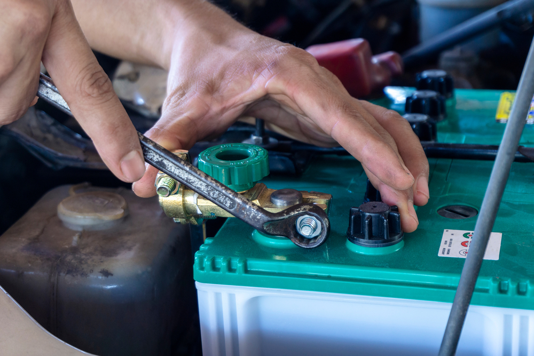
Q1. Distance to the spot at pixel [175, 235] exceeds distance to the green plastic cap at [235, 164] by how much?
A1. 63 mm

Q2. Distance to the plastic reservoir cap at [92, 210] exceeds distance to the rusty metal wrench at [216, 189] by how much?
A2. 97 mm

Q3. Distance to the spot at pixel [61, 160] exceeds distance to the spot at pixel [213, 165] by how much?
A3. 118 mm

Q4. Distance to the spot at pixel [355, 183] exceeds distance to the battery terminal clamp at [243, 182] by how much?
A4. 63 mm

